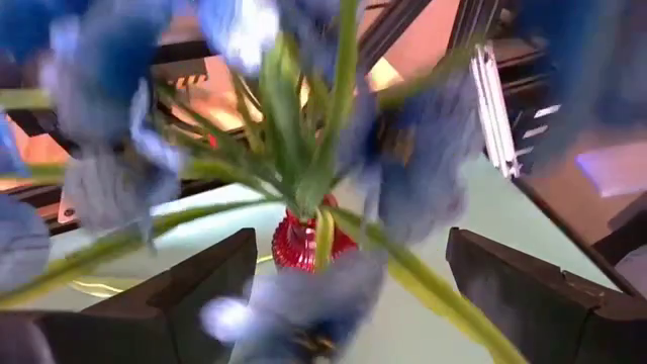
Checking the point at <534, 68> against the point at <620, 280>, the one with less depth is the point at <620, 280>.
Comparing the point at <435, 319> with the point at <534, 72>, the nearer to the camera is the point at <435, 319>.
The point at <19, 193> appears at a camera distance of 33.3 cm.
